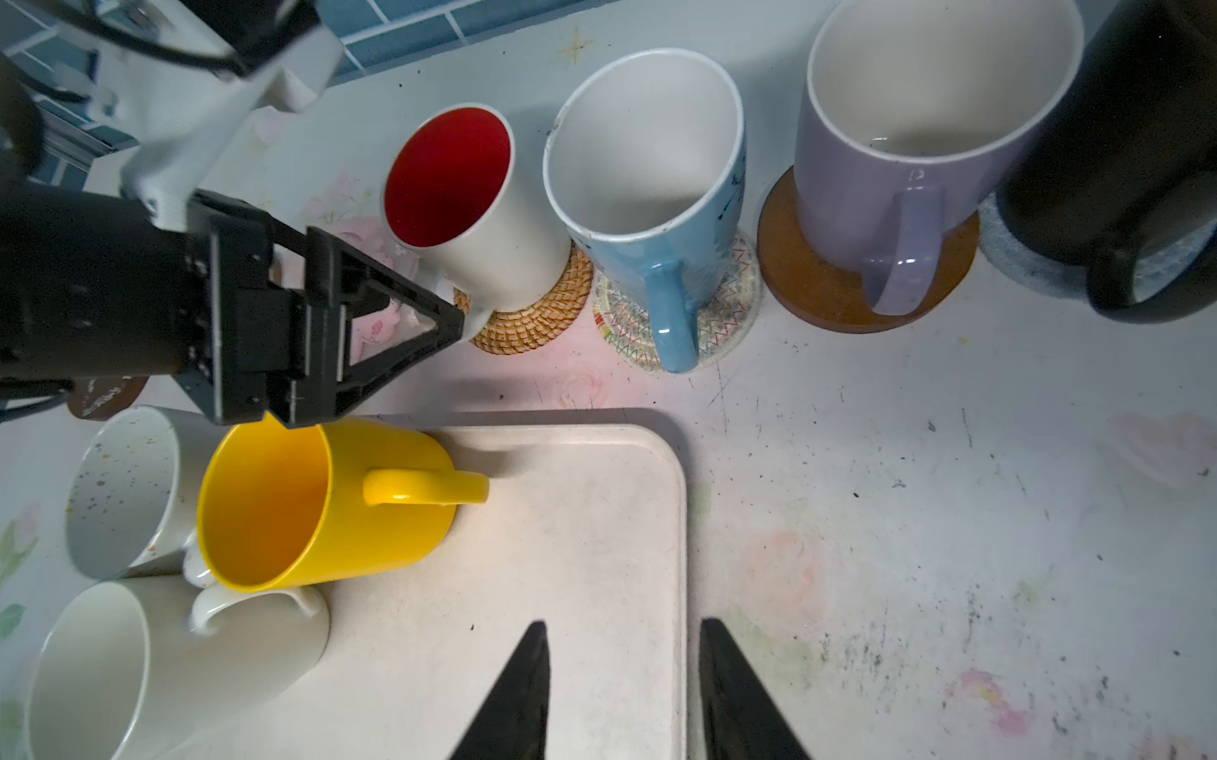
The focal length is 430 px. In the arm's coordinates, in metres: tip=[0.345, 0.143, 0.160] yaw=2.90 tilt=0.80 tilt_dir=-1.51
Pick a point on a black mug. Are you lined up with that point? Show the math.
Black mug: at (1120, 152)
Going straight down, the gripper lands at: (697, 575)
Gap right in the picture ≈ 0.174 m
Gap up in the picture ≈ 0.150 m
Picture right, in the arm's axes = (cos(yaw), sin(yaw)) = (cos(2.90), sin(2.90)) = (-0.971, 0.239)
Picture up, in the arm's axes = (-sin(yaw), cos(yaw)) = (-0.239, -0.971)
Move = gap right * picture right + gap up * picture up = 0.174 * (-0.971, 0.239) + 0.150 * (-0.239, -0.971) = (-0.205, -0.104) m
Goal = tip + move = (0.345, 0.143) + (-0.205, -0.104) = (0.140, 0.039) m
Distance to move = sqrt((-0.205)^2 + (-0.104)^2) = 0.230 m
Lined up (within 0.02 m)? 0.230 >= 0.02, so no
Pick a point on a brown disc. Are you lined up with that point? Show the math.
Brown disc: at (809, 284)
Going straight down, the gripper lands at: (697, 575)
Gap right in the picture ≈ 0.072 m
Gap up in the picture ≈ 0.144 m
Picture right, in the arm's axes = (cos(yaw), sin(yaw)) = (cos(2.90), sin(2.90)) = (-0.971, 0.239)
Picture up, in the arm's axes = (-sin(yaw), cos(yaw)) = (-0.239, -0.971)
Move = gap right * picture right + gap up * picture up = 0.072 * (-0.971, 0.239) + 0.144 * (-0.239, -0.971) = (-0.104, -0.123) m
Goal = tip + move = (0.345, 0.143) + (-0.104, -0.123) = (0.241, 0.020) m
Distance to move = sqrt((-0.104)^2 + (-0.123)^2) = 0.161 m
Lined up (within 0.02 m)? 0.161 >= 0.02, so no
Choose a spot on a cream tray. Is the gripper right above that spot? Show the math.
Cream tray: at (592, 559)
Going straight down, the gripper lands at: (697, 575)
Gap right in the picture ≈ -0.059 m
Gap up in the picture ≈ 0.006 m
Picture right, in the arm's axes = (cos(yaw), sin(yaw)) = (cos(2.90), sin(2.90)) = (-0.971, 0.239)
Picture up, in the arm's axes = (-sin(yaw), cos(yaw)) = (-0.239, -0.971)
Move = gap right * picture right + gap up * picture up = -0.059 * (-0.971, 0.239) + 0.006 * (-0.239, -0.971) = (0.056, -0.020) m
Goal = tip + move = (0.345, 0.143) + (0.056, -0.020) = (0.401, 0.123) m
Distance to move = sqrt(0.056^2 + (-0.020)^2) = 0.059 m
Lined up (within 0.02 m)? 0.059 >= 0.02, so no
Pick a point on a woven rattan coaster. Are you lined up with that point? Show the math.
Woven rattan coaster: at (539, 310)
Going straight down, the gripper lands at: (697, 575)
Gap right in the picture ≈ -0.098 m
Gap up in the picture ≈ 0.156 m
Picture right, in the arm's axes = (cos(yaw), sin(yaw)) = (cos(2.90), sin(2.90)) = (-0.971, 0.239)
Picture up, in the arm's axes = (-sin(yaw), cos(yaw)) = (-0.239, -0.971)
Move = gap right * picture right + gap up * picture up = -0.098 * (-0.971, 0.239) + 0.156 * (-0.239, -0.971) = (0.058, -0.175) m
Goal = tip + move = (0.345, 0.143) + (0.058, -0.175) = (0.403, -0.032) m
Distance to move = sqrt(0.058^2 + (-0.175)^2) = 0.184 m
Lined up (within 0.02 m)? 0.184 >= 0.02, so no
